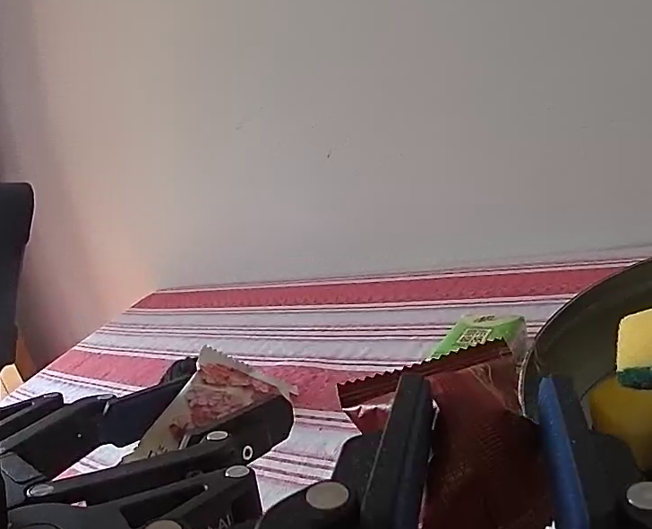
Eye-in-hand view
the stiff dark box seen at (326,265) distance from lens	not in view
